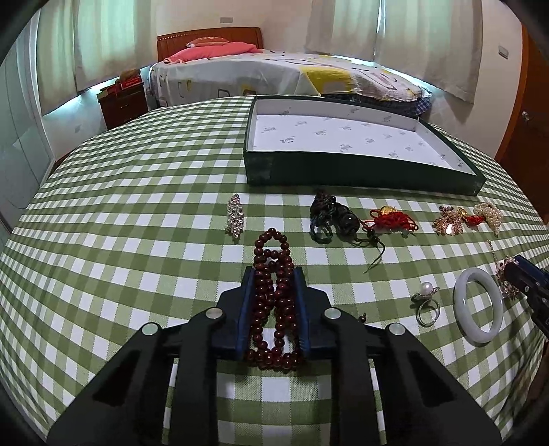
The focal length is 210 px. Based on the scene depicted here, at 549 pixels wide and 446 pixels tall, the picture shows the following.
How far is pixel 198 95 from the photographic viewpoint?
0.895 m

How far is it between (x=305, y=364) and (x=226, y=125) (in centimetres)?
32.1

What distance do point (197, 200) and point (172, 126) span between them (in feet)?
0.741

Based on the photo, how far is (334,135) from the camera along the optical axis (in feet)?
0.913

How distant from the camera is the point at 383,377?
0.047m

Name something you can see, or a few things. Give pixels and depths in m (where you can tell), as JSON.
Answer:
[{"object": "red knot charm", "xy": [391, 218], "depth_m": 0.155}, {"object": "dark tassel charm", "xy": [329, 220], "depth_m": 0.162}, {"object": "dark red bead bracelet", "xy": [273, 261]}, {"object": "white jade bangle", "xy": [479, 305]}, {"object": "pearl ring", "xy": [425, 302]}, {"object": "dark green tray", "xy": [360, 173], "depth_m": 0.184}]

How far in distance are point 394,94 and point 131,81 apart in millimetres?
2079

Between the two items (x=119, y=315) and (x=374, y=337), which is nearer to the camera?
(x=374, y=337)

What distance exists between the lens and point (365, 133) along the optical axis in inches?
11.60

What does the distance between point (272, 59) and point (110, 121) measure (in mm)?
1686

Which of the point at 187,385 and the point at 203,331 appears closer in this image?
the point at 187,385

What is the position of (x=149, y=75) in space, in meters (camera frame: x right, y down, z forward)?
(-1.273, -1.480, 1.476)

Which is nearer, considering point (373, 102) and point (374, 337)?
point (374, 337)

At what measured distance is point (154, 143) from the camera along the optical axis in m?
0.265

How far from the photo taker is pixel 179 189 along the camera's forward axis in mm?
189

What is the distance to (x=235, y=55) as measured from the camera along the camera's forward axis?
155.3 centimetres

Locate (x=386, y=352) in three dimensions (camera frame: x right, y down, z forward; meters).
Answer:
(0.037, 0.044, 0.053)

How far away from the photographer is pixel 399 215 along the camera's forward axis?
0.516 feet
